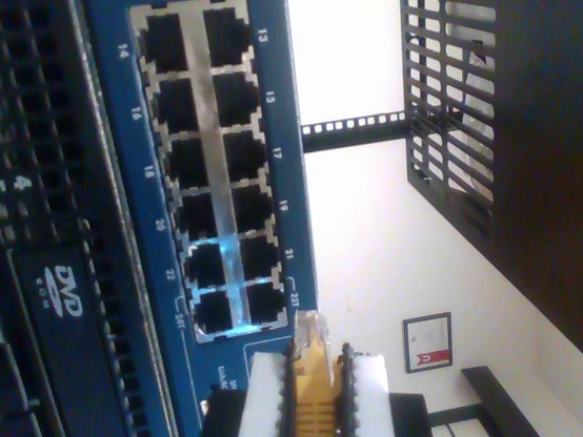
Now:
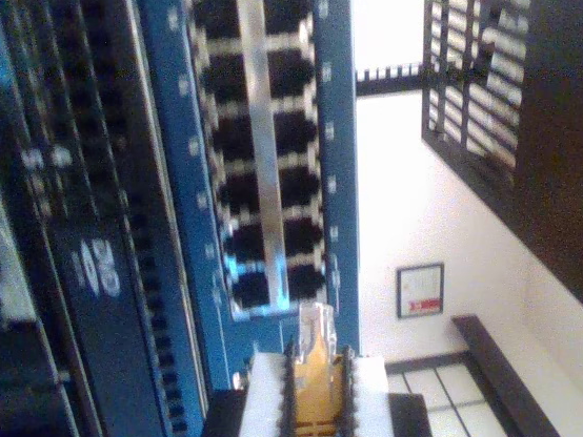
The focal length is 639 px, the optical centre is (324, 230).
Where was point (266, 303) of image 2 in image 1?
[229, 325]
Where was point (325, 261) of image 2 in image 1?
[283, 282]
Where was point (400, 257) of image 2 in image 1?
[403, 307]
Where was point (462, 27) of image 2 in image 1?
[437, 71]
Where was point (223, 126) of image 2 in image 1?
[177, 154]
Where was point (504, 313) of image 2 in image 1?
[514, 362]
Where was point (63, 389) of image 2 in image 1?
[34, 417]
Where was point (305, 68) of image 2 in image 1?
[251, 99]
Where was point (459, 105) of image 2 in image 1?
[439, 146]
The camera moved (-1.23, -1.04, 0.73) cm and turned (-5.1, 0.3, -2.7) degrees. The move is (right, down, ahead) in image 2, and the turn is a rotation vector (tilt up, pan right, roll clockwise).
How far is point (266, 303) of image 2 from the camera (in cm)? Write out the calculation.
In image 1: (229, 325)
Lens distortion: small
With the camera's turn undone = (229, 325) rotated by (5.1, -0.3, 2.7) degrees = (223, 263)
Parallax in x = 223 - 266 = -43 px
Pixels from centre = 223 - 324 = -101 px
Depth = (focal length * move right - pixels from centre * move ahead) / parallax = (639 * (-1.23) - (-101) * 0.73) / (-43) = (-785.97 - (-73.73)) / (-43) = -712.24 / (-43) = 16.6 cm
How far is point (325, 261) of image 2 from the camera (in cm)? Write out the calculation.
In image 1: (283, 282)
Lens distortion: small
With the camera's turn undone = (283, 282) rotated by (5.1, -0.3, 2.7) degrees = (279, 223)
Parallax in x = 279 - 325 = -46 px
Pixels from centre = 279 - 324 = -45 px
Depth = (focal length * move right - pixels from centre * move ahead) / parallax = (639 * (-1.23) - (-45) * 0.73) / (-46) = (-785.97 - (-32.85)) / (-46) = -753.12 / (-46) = 16.4 cm
